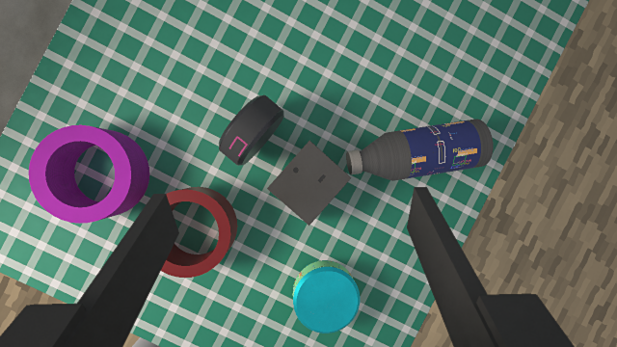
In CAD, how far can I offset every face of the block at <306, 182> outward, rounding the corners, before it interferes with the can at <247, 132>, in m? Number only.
0.040
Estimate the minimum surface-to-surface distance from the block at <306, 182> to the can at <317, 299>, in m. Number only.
0.059
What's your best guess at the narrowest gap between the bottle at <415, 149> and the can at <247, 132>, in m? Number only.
0.089
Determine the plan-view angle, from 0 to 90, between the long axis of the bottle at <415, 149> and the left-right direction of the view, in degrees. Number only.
9
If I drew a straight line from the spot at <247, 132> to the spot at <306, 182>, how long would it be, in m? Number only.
0.090
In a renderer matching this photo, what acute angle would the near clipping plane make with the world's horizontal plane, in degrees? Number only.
4
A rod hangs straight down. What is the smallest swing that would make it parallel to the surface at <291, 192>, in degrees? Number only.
90
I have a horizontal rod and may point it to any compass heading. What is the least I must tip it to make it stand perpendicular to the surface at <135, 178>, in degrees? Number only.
1
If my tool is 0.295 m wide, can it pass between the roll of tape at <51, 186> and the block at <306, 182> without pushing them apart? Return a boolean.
false
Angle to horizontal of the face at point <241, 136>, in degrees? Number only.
17
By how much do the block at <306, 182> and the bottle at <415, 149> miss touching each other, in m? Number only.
0.005
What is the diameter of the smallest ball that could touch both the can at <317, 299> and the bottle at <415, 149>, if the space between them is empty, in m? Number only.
0.118
